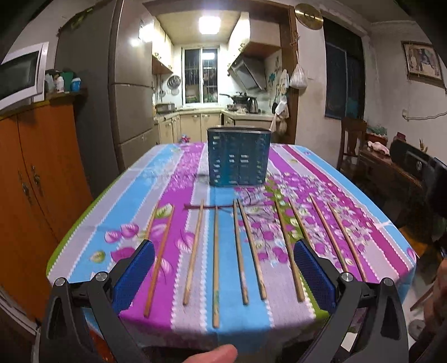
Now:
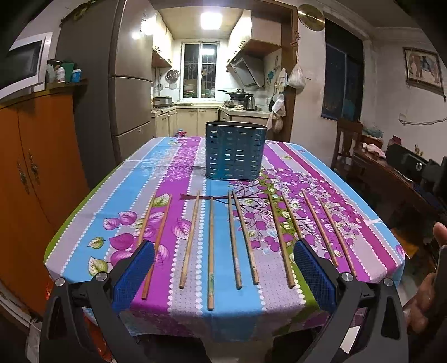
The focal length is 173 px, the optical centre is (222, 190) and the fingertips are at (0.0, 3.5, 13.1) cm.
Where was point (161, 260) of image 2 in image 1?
[164, 275]
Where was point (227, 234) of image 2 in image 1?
[233, 246]
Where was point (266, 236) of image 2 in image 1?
[274, 247]
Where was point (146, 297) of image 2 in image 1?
[148, 314]
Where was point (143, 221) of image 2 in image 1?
[145, 233]
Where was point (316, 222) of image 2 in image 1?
[325, 229]
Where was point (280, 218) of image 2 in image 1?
[288, 227]
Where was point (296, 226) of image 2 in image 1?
[305, 234]
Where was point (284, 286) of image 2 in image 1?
[293, 300]
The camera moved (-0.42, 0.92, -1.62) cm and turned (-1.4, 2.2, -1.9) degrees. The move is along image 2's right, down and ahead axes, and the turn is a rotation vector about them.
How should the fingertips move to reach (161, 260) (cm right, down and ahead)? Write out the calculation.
Same point in image 1: (164, 275)
Lens distortion: too large to triangulate
Depth by eye: about 22.9 cm
Right of the camera: about -9.0 cm
Down from the camera: about 10.3 cm
Offset = (right, down, depth) - fingertips = (-9.0, 10.3, 22.9) - (0.0, 3.5, 13.1) = (-9.0, 6.8, 9.8) cm
Between the fingers? no
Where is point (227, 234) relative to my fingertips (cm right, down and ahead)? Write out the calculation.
Same point in image 1: (233, 246)
Lens distortion: small
With the camera's turn undone = (233, 246) rotated by (1.4, -2.2, 1.9) degrees = (225, 242)
Disparity in y = 242 - 234 = 8 px, too small to triangulate
Depth by eye: about 28.5 cm
Right of the camera: about 0.8 cm
Down from the camera: about 7.5 cm
Offset = (right, down, depth) - fingertips = (0.8, 7.5, 28.5) - (0.0, 3.5, 13.1) = (0.8, 4.0, 15.4) cm
Between the fingers? no
